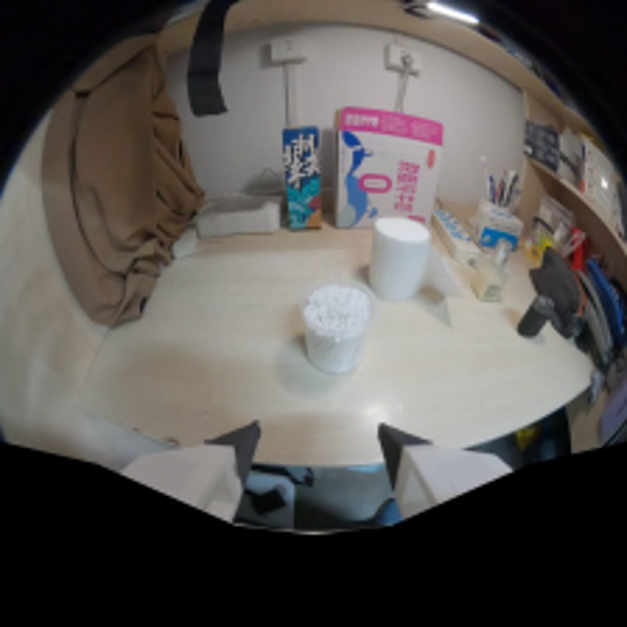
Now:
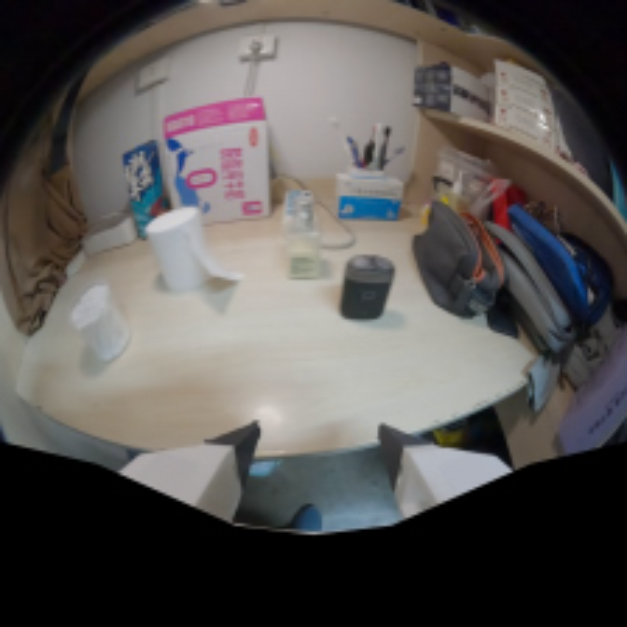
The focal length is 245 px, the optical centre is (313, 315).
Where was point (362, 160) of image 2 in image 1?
[496, 197]
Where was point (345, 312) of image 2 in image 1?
[522, 331]
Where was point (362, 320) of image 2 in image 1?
[528, 337]
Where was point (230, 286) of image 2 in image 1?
[443, 301]
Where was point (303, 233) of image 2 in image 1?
[498, 268]
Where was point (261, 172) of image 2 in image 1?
[430, 192]
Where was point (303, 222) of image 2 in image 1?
[501, 260]
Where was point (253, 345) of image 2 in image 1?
[482, 354]
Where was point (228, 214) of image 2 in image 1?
hidden
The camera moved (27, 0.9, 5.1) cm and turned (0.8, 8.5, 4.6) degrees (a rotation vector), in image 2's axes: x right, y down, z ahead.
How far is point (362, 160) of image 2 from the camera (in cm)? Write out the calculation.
Match in image 1: (496, 197)
Lens distortion: too large to triangulate
Estimated depth ≈ 45.4 cm
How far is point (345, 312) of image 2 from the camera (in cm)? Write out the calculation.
Match in image 1: (522, 331)
Lens distortion: too large to triangulate
Estimated depth ≈ 29.6 cm
